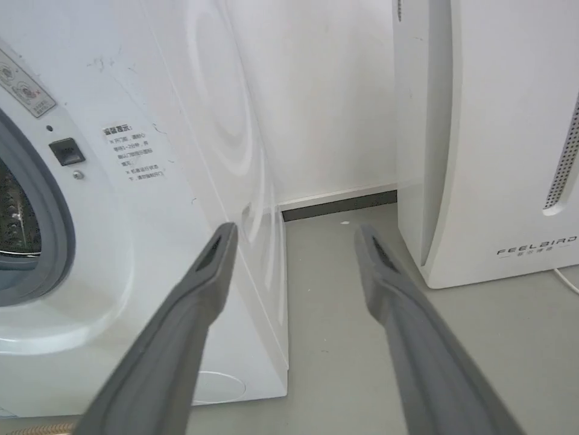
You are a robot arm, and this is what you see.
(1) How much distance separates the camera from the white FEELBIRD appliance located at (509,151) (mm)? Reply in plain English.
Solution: About 407mm.
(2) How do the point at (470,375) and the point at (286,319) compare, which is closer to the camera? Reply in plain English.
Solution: Closer: the point at (470,375)
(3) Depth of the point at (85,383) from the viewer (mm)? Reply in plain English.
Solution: About 457mm.
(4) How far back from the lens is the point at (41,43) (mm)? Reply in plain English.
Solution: Looks like 191mm.
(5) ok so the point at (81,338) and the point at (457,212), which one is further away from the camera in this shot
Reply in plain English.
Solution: The point at (457,212).
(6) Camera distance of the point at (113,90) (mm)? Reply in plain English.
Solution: I'd estimate 209mm.
